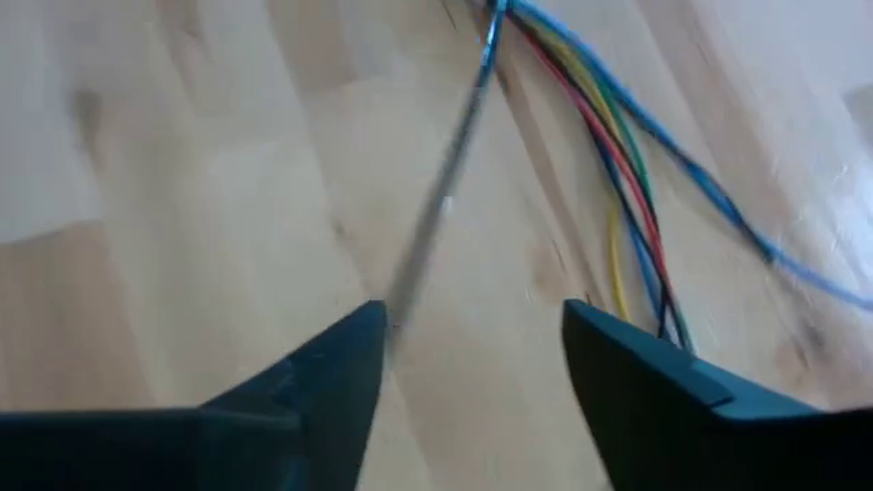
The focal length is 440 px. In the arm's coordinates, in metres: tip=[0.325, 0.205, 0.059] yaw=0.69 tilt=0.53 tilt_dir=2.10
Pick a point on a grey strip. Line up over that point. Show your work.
Grey strip: at (437, 205)
Going straight down, the gripper lands at: (446, 322)
Gap right in the picture ≈ -0.004 m
Gap up in the picture ≈ 0.049 m
Picture right, in the arm's axes = (cos(yaw), sin(yaw)) = (cos(0.69), sin(0.69)) = (0.771, 0.637)
Picture up, in the arm's axes = (-sin(yaw), cos(yaw)) = (-0.637, 0.771)
Move = gap right × picture right + gap up × picture up = -0.004 × (0.771, 0.637) + 0.049 × (-0.637, 0.771) = (-0.034, 0.035) m
Target = tip + move = (0.325, 0.205) + (-0.034, 0.035) = (0.291, 0.240) m
Length of the move = √((-0.034)² + 0.035²) = 0.049 m
Already lined up (within 0.02 m)? 0.049 ≥ 0.02, so no
